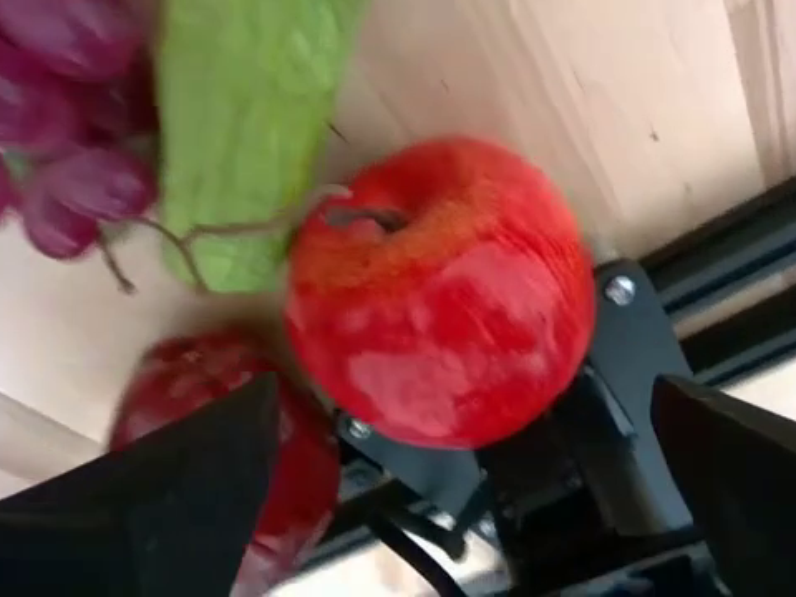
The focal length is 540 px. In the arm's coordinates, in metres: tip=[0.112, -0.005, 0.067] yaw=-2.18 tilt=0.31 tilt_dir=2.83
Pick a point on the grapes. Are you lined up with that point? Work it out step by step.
Grapes: at (12, 135)
Going straight down, the gripper lands at: (468, 359)
Gap right in the picture ≈ -0.083 m
Gap up in the picture ≈ 0.046 m
Picture right, in the arm's axes = (cos(yaw), sin(yaw)) = (cos(-2.18), sin(-2.18)) = (-0.572, -0.820)
Picture up, in the arm's axes = (-sin(yaw), cos(yaw)) = (0.820, -0.572)
Move = gap right * picture right + gap up * picture up = -0.083 * (-0.572, -0.820) + 0.046 * (0.820, -0.572) = (0.085, 0.042) m
Goal = tip + move = (0.112, -0.005) + (0.085, 0.042) = (0.197, 0.037) m
Length of the move = sqrt(0.085^2 + 0.042^2) = 0.095 m
Lined up (within 0.02 m)? 0.095 >= 0.02, so no
